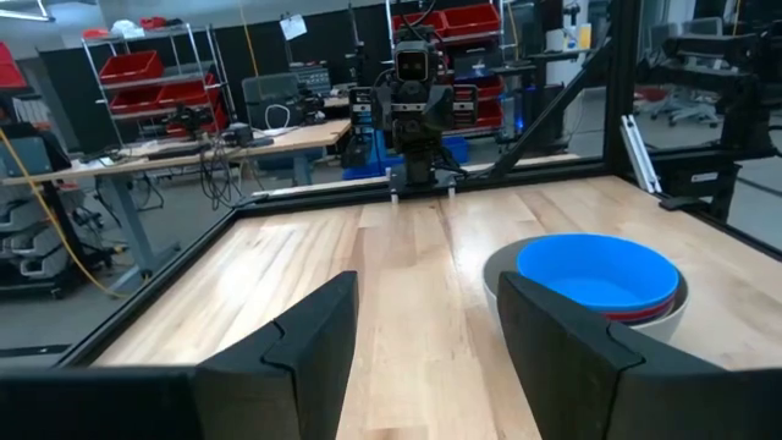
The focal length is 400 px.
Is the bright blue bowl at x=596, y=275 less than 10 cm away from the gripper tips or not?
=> nope
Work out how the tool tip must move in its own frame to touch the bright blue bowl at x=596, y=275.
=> right: 17.7 cm, then down: 11.4 cm, then forward: 23.1 cm
